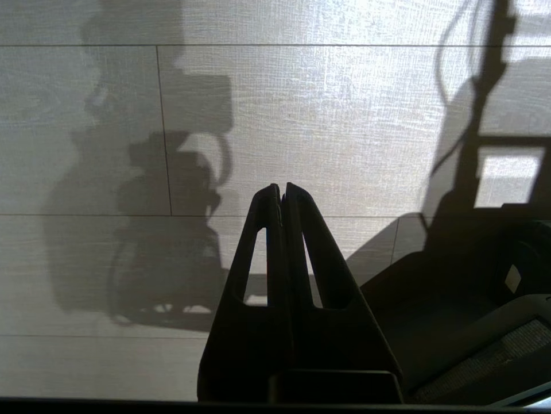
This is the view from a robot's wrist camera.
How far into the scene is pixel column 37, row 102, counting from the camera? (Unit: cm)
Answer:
39.3 centimetres or so.
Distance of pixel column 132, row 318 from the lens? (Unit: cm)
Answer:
About 51.0 centimetres.
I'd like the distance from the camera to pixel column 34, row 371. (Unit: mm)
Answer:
546 millimetres, roughly.
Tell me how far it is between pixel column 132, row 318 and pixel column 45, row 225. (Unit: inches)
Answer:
Close to 6.7 inches.
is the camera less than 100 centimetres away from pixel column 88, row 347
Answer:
Yes.
